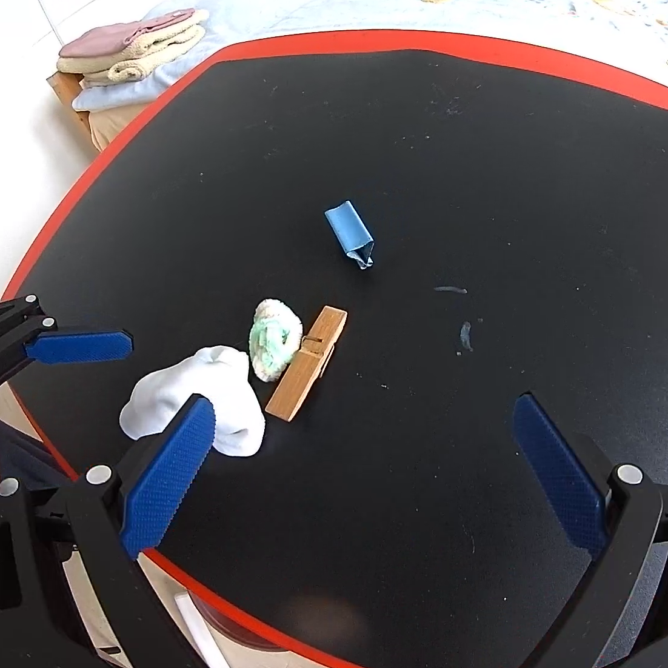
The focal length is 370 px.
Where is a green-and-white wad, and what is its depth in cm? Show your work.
Location: (274, 338)
Edge pixels: (263, 381), (284, 304)
Size in the image = √((284 - 263)² + (381 - 304)²) = 80 px
True size ≈ 3.6 cm
Distance from the camera = focal length · true size / size in the image = 370 · 3.6 / 80 = 16.6 cm
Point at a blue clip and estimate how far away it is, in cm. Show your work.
Location: (350, 232)
Edge pixels: (337, 205), (369, 267)
Size in the image = √((369 - 337)² + (267 - 205)²) = 70 px
True size ≈ 3.7 cm
Distance from the camera = focal length · true size / size in the image = 370 · 3.7 / 70 = 19.6 cm
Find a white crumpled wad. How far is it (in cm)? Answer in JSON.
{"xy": [225, 388], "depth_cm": 13.5}
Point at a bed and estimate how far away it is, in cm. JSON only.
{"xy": [544, 11], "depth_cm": 53.1}
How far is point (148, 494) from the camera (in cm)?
6.5
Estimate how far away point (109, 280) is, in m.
0.225
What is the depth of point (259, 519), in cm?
13.6
